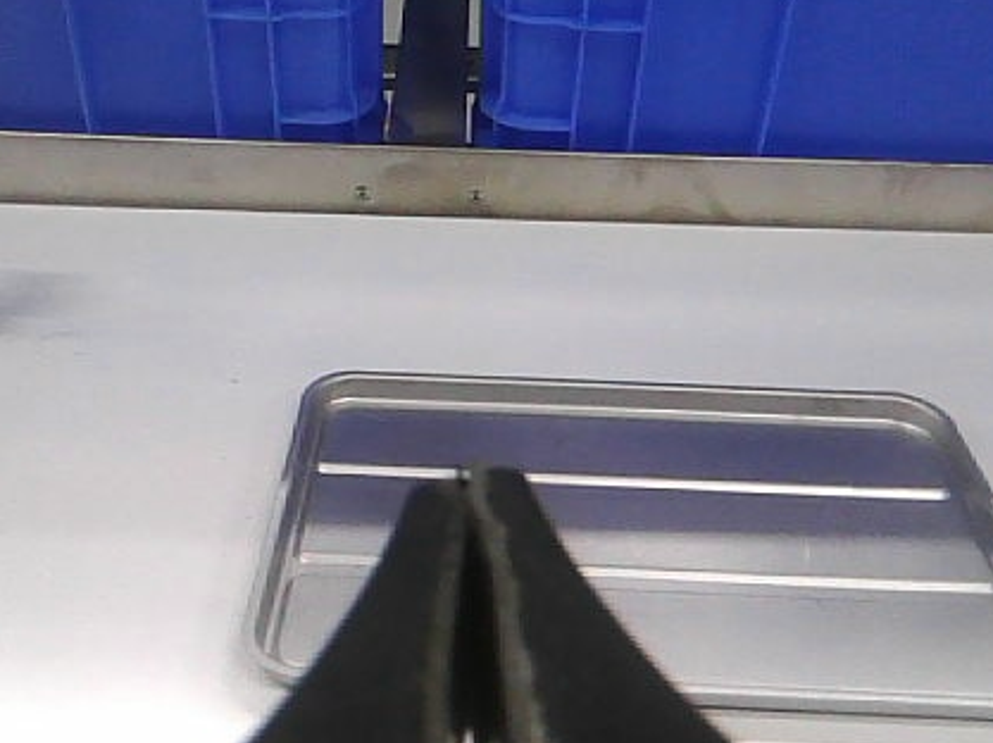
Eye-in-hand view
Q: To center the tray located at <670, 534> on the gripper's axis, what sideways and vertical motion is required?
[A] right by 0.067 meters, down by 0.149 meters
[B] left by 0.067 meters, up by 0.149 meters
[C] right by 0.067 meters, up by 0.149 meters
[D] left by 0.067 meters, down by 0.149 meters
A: A
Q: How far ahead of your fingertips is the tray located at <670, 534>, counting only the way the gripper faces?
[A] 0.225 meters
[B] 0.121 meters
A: A
